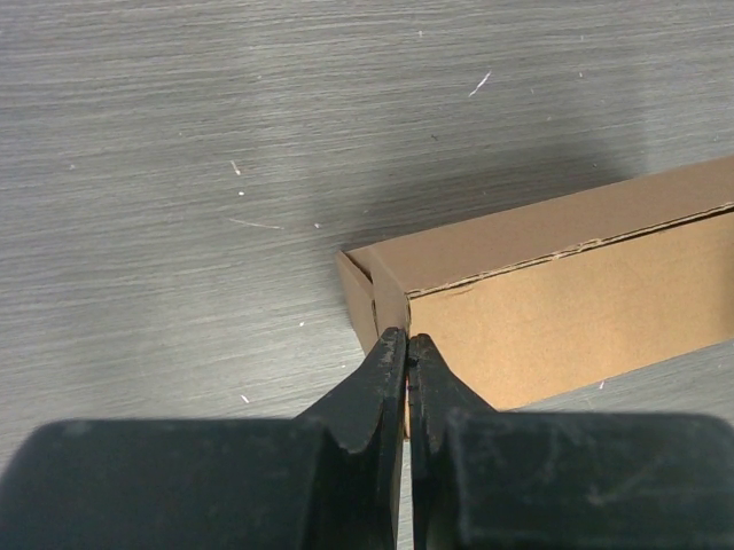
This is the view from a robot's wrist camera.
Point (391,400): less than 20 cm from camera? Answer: yes
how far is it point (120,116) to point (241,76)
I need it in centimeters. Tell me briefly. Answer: The 3D distance between point (120,116) and point (241,76) comes to 8.1 cm.
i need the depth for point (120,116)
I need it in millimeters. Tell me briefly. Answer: The depth of point (120,116) is 336 mm.
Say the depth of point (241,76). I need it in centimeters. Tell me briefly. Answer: The range from the camera to point (241,76) is 34.1 cm.
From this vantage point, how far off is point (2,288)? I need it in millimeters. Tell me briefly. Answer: From the viewpoint of this photo, point (2,288) is 343 mm away.
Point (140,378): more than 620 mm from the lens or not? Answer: no
